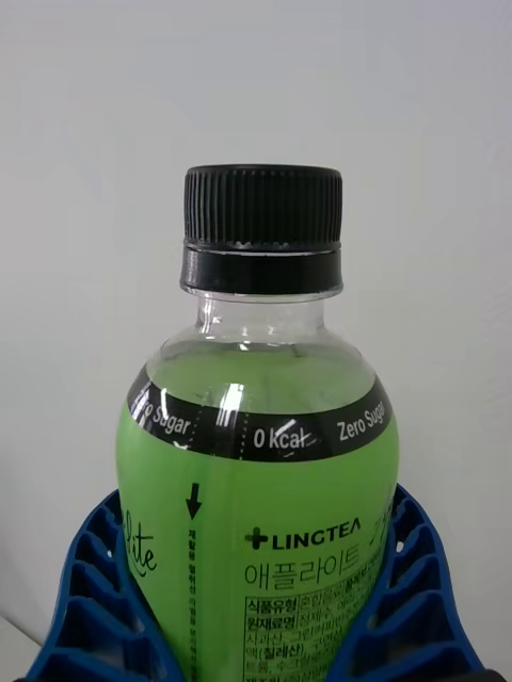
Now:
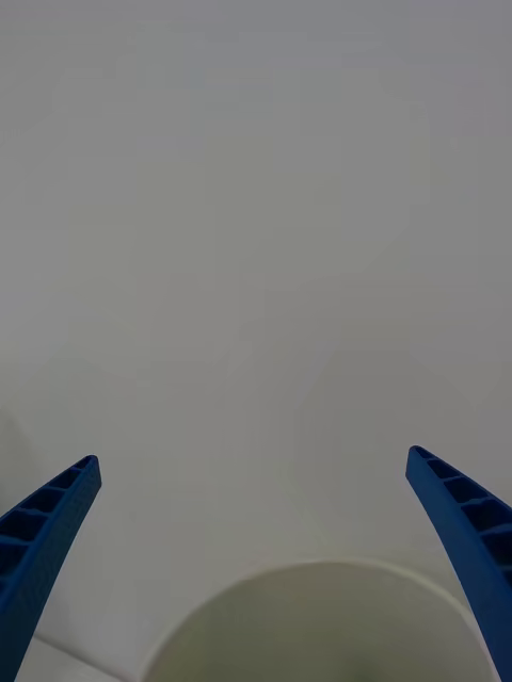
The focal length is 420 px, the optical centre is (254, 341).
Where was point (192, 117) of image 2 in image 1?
out of view
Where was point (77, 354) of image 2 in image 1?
[26, 310]
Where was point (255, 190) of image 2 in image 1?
out of view
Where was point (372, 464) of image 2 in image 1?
out of view
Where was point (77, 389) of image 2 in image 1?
[31, 360]
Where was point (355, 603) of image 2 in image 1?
out of view
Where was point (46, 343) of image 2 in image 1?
out of view
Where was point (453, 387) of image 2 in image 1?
out of view
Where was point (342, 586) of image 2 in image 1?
out of view
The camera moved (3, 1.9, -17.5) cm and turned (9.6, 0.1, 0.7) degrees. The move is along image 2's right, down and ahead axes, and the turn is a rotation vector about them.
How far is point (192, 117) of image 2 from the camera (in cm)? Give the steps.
Match in image 1: out of view, so can't triangulate
Depth ≈ 38.9 cm
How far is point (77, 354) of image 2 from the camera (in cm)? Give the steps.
Match in image 1: (26, 310)
Lens distortion: small
Without the rotation = (26, 310) rotated by (-9.6, -0.1, -0.7) degrees = (25, 383)
Parallax in x = 25 - 77 = -52 px
Pixels from centre = 25 - 254 = -229 px
Depth = (focal length · move right - pixels from centre · move ahead) / parallax = (420 · 3 - (-229) · (-17.5)) / (-52) = (1260 - 4007.5) / (-52) = -2747.5 / (-52) = 52.8 cm
